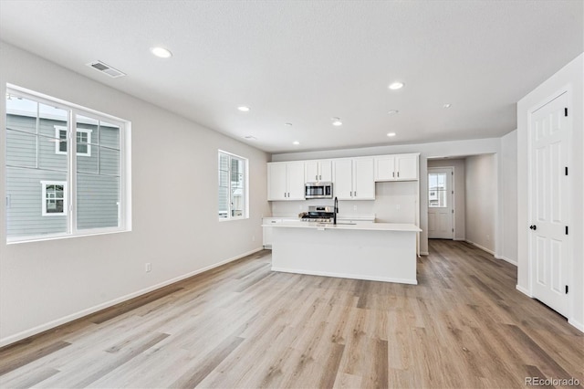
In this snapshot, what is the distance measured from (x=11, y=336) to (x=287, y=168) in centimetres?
563

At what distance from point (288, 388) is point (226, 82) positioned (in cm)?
304

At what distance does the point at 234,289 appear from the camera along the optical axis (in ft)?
12.4

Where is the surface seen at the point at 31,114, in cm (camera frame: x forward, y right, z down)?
(261, -260, -80)

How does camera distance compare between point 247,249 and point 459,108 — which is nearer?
point 459,108

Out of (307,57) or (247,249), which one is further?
(247,249)

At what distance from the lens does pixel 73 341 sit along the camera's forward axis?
2.42 m

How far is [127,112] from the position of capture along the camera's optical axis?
3432 millimetres

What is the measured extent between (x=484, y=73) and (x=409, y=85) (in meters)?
0.75

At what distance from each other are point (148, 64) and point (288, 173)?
4626 millimetres

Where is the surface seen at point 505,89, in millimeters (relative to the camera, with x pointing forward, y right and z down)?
(3289, 2680, -1314)

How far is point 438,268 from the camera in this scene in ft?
16.2

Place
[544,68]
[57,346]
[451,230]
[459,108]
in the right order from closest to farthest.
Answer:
[57,346] < [544,68] < [459,108] < [451,230]

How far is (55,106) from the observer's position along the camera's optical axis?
2787mm

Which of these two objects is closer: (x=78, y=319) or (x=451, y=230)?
(x=78, y=319)

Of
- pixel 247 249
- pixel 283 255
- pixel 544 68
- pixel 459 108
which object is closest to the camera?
pixel 544 68

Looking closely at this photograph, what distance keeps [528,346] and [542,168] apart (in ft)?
6.96

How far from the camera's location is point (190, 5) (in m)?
1.88

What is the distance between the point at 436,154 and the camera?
617 centimetres

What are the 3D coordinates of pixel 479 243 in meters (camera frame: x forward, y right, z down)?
(6.87, 4.92, 1.28)

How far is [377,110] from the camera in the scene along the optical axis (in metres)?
4.05

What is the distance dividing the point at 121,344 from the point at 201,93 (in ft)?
9.44

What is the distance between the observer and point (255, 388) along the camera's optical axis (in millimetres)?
1786
